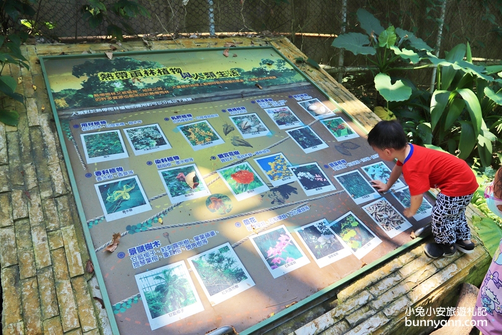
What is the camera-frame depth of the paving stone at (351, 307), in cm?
185.3
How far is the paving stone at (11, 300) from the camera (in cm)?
152.1
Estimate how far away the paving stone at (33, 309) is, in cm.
151.0
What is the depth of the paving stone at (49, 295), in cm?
156.4
